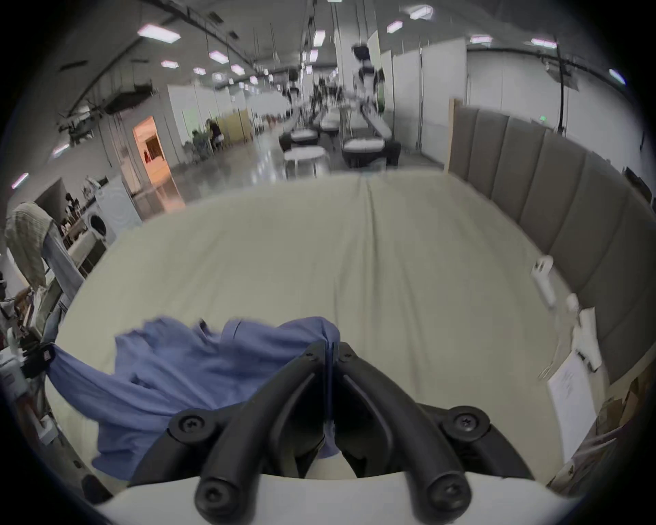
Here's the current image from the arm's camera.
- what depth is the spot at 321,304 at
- approximately 33.3 cm
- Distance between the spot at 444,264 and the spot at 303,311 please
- approximately 30.3 cm
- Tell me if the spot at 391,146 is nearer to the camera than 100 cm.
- no
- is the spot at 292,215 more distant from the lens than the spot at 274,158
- no
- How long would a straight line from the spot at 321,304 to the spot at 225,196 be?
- approximately 75.9 cm
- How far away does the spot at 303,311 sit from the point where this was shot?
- approximately 32.5 cm
